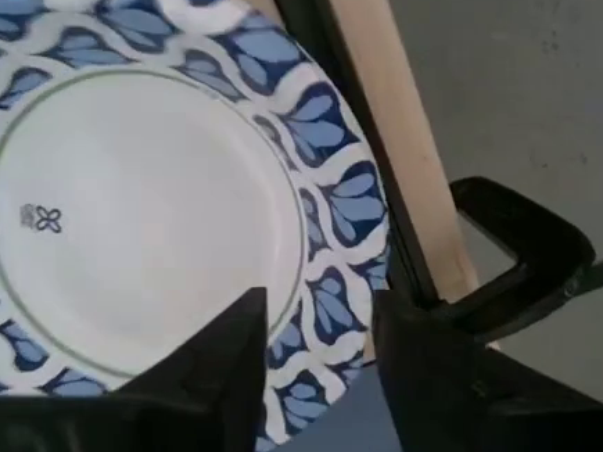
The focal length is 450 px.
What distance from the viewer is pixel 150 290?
171 mm

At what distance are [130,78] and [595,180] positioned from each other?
127.2cm

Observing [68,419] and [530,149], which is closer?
[68,419]

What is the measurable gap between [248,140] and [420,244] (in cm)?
10.4

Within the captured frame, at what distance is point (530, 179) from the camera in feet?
3.661

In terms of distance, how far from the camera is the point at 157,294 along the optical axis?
172mm

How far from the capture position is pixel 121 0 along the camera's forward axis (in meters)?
0.110

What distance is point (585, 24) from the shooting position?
3.286 ft

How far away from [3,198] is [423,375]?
0.137 meters

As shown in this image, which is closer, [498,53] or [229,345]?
[229,345]

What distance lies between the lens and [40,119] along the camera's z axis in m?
0.135

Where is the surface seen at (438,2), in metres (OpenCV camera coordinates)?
(0.284, -0.467, 0.951)

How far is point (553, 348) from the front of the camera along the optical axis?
1349 mm

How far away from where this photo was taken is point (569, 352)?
1.361m

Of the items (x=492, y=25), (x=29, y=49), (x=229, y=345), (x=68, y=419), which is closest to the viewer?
(x=68, y=419)

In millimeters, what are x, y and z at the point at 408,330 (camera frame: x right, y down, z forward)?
(19, 19, 83)

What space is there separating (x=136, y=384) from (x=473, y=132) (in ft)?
3.596

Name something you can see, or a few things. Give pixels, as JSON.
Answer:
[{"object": "black clamp", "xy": [524, 243]}]
